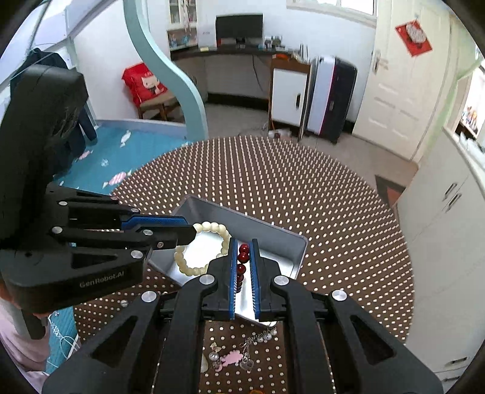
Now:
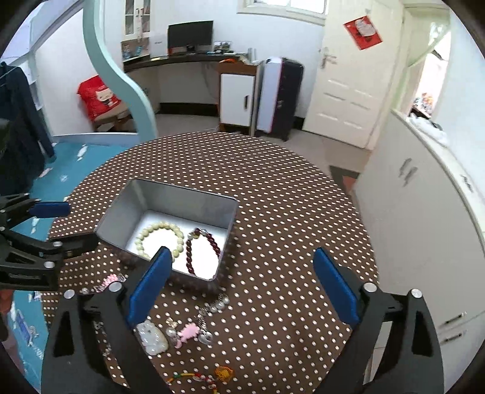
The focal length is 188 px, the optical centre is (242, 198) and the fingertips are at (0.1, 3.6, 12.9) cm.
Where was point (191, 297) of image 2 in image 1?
[239, 325]
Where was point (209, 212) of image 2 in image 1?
[267, 240]
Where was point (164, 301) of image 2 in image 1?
[212, 326]
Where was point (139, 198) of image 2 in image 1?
[193, 212]
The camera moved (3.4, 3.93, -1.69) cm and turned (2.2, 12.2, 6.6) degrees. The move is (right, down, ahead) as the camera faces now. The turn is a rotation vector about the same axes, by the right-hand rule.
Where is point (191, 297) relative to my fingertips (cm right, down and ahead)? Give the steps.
Same point in image 1: (239, 325)
Lens distortion: too large to triangulate
Depth by eye: about 18.2 cm
Right of the camera: about -5.6 cm
Down from the camera: about 11.0 cm
Offset = (right, down, depth) - fingertips = (-5.6, 11.0, 18.2) - (0.1, 3.6, 12.9) = (-5.7, 7.4, 5.3) cm
Between the fingers? no
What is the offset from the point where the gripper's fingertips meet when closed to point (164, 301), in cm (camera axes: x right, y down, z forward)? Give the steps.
Same point in image 1: (212, 326)
Lens distortion: too large to triangulate
Depth by eye: about 17.4 cm
Right of the camera: about -8.6 cm
Down from the camera: about 11.6 cm
Offset = (right, down, depth) - fingertips = (-8.6, 11.6, 17.4) - (0.1, 3.6, 12.9) = (-8.7, 8.0, 4.5) cm
Between the fingers? no
